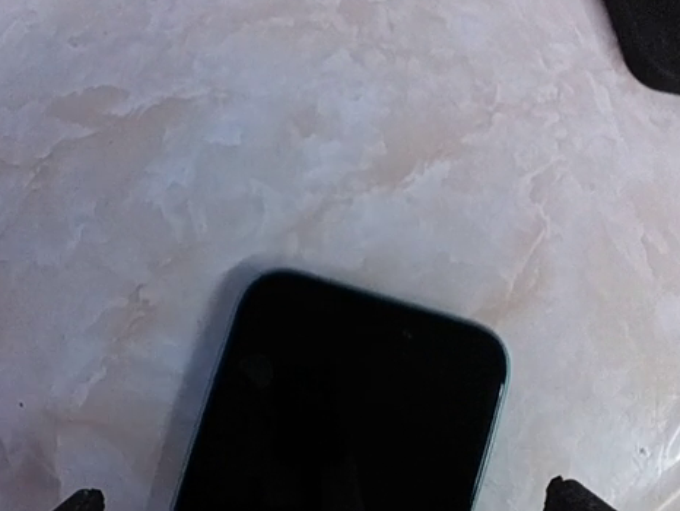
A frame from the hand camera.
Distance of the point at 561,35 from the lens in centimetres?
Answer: 17.3
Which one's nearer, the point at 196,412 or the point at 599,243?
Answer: point at 196,412
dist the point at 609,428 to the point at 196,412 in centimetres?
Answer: 11.7
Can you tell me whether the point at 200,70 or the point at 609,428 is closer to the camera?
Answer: point at 609,428
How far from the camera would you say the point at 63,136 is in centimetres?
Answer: 14.5
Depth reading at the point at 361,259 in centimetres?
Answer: 14.1
